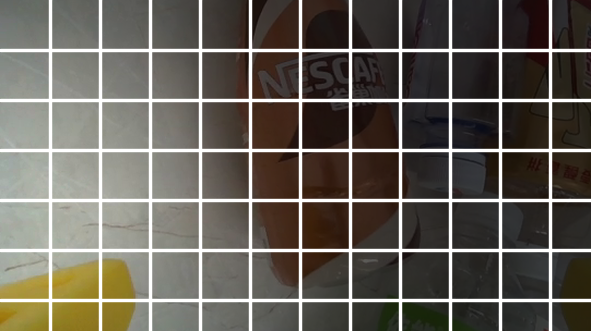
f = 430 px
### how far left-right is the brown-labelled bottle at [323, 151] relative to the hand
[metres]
Left: 0.007 m

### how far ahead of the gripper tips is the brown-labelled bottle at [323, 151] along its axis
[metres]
0.052 m

